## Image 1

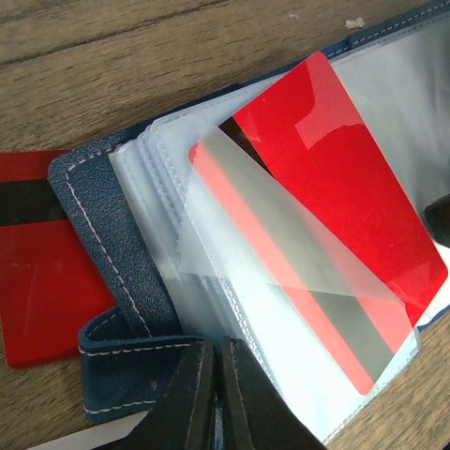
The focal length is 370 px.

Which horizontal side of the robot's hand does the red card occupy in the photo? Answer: left
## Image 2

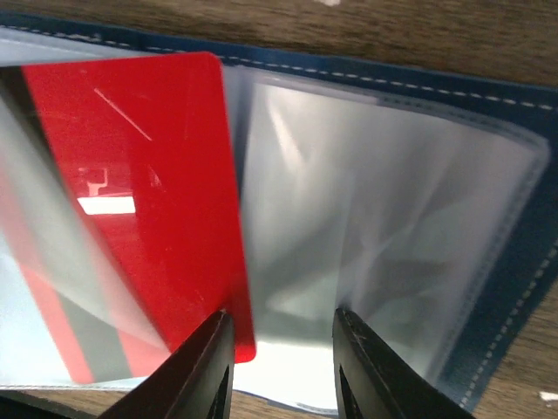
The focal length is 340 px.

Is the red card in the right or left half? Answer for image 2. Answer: left
